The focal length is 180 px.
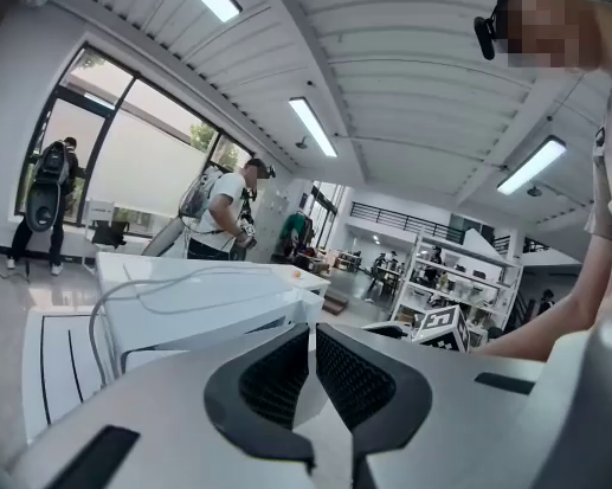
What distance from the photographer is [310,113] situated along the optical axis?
5.726 feet

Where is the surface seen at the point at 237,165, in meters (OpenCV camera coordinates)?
(-1.491, -1.699, 3.541)

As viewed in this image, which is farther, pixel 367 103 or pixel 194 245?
pixel 367 103

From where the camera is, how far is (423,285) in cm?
264.7

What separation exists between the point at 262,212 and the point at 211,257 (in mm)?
2432

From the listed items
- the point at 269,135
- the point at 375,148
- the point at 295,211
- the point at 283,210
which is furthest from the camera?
the point at 295,211

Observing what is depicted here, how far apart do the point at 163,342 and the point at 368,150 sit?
3312 millimetres

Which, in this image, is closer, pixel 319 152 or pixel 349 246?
pixel 319 152

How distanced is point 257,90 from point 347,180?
2.613m

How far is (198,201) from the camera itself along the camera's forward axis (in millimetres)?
1178

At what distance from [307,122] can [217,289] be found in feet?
7.443

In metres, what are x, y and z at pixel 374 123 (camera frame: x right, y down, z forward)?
(0.909, -1.621, 2.016)

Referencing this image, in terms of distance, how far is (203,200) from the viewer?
3.883 feet

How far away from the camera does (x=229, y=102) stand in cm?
240.3

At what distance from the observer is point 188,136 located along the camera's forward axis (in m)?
2.458

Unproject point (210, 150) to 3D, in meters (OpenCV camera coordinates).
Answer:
(-1.774, -1.700, 2.848)

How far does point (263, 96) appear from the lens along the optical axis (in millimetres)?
2127

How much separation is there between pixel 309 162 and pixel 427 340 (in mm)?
4520

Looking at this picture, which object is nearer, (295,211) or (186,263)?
(186,263)

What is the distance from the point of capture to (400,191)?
3.417 metres

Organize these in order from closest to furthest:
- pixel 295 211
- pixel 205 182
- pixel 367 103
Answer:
pixel 205 182
pixel 367 103
pixel 295 211

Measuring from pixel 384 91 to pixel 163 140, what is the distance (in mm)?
3138

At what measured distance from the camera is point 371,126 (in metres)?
2.091
